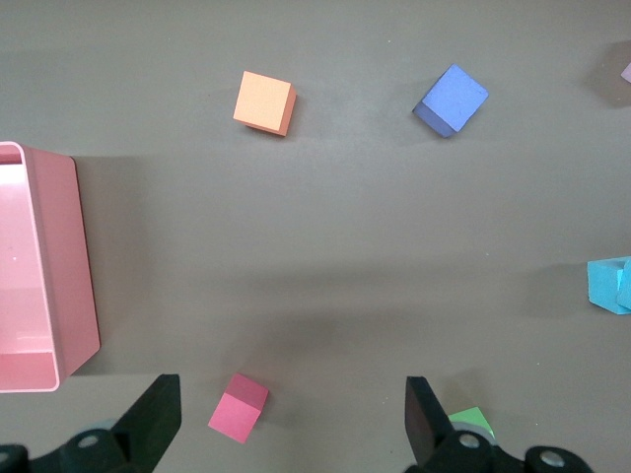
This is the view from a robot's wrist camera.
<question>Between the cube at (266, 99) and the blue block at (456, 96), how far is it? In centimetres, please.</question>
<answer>The distance is about 23.1 centimetres.</answer>
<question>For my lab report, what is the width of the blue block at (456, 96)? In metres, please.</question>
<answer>0.074 metres wide.</answer>
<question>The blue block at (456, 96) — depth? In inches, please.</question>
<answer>Looks like 18.1 inches.</answer>
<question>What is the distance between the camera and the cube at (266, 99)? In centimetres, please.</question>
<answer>I'd say 46.9 centimetres.</answer>
